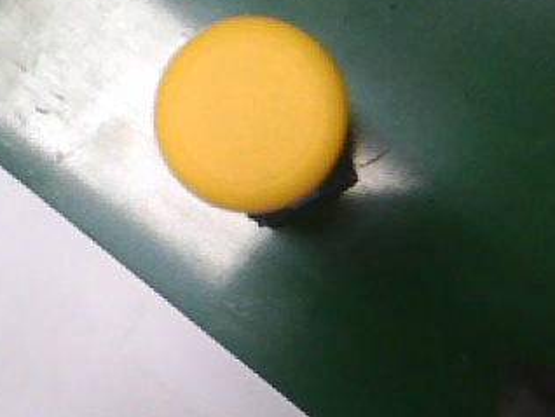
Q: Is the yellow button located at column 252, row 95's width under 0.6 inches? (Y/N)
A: N
